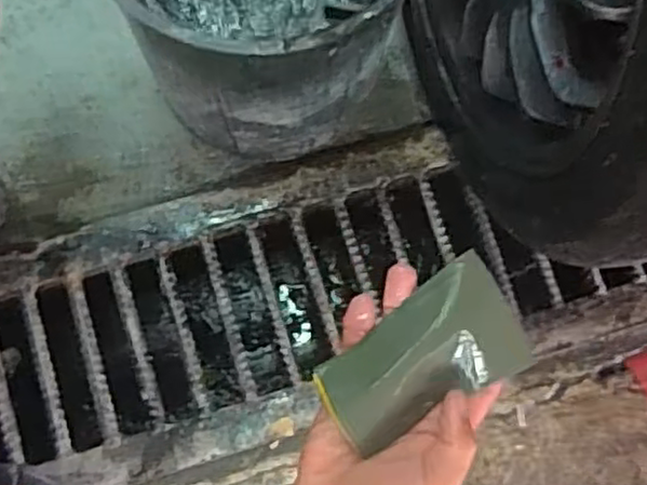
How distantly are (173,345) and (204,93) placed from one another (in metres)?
0.37

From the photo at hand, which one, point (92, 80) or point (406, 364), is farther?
point (92, 80)

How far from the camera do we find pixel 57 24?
875 millimetres

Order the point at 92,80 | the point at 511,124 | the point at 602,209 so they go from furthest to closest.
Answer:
the point at 92,80 → the point at 511,124 → the point at 602,209

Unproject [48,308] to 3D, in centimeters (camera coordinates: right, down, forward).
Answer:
(-40.2, 9.6, 107.1)

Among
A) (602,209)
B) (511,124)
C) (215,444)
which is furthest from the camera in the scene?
(215,444)

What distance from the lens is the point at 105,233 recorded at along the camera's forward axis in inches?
32.35

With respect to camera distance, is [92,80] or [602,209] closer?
[602,209]

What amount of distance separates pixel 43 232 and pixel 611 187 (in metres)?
0.61

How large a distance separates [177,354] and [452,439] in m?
0.59

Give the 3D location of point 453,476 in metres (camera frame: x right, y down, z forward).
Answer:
(0.070, 0.127, 0.391)

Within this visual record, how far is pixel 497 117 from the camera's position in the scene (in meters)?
0.71

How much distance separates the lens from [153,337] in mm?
935

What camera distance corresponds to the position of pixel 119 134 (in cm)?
85.3

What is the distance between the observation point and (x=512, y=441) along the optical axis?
0.78 meters

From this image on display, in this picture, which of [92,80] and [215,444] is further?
[92,80]

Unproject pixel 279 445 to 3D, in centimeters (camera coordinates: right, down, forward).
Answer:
(-4.8, 21.9, 78.2)

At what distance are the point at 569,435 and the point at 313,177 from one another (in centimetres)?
40.1

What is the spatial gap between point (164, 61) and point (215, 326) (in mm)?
382

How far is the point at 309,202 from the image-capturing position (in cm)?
84.5

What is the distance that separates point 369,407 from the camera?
1.410ft

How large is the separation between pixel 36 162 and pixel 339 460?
1.907 feet

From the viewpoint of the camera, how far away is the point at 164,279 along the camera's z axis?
0.81 meters
